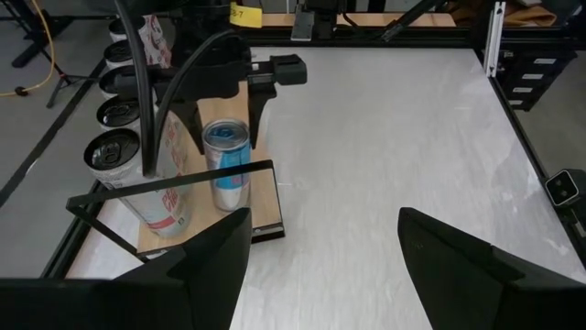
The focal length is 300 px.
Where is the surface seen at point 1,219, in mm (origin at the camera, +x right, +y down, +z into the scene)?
(-1436, 253, 1431)

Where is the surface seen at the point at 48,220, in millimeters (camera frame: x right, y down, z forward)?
(-1201, 256, 1420)

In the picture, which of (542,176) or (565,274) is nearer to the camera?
(565,274)

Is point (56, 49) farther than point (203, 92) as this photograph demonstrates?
Yes

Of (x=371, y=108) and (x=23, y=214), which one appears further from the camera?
(x=23, y=214)

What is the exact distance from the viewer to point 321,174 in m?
0.507

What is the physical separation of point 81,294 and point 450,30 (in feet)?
2.943

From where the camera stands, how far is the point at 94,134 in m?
1.771

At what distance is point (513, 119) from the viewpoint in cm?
56.5

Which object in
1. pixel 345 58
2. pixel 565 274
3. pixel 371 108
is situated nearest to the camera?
pixel 565 274

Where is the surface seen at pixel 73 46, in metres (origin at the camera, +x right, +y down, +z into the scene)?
(-1.834, -1.002, 2.418)

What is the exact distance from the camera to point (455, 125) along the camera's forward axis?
22.28 inches

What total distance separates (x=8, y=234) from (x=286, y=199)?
1.633 m

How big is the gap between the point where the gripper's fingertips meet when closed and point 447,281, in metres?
0.046

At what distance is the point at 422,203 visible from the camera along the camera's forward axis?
467 mm

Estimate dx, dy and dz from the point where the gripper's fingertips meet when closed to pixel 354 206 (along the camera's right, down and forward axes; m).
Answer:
(0.083, 0.043, 0.358)

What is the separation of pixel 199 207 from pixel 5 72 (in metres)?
2.835

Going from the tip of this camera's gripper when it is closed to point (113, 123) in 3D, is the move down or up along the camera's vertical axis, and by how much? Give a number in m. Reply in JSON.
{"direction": "up", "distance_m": 0.067}

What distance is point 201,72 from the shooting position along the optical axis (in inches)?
9.80

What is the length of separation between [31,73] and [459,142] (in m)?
2.913

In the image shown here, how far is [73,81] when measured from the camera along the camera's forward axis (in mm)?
2110

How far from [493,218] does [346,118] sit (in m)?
0.300

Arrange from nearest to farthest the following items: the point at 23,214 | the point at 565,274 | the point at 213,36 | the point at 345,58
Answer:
the point at 213,36
the point at 565,274
the point at 345,58
the point at 23,214

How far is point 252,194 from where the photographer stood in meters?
0.435

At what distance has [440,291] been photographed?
0.079m

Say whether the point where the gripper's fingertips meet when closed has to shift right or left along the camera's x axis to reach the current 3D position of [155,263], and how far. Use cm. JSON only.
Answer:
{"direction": "left", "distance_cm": 4.1}

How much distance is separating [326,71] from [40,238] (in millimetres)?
1535
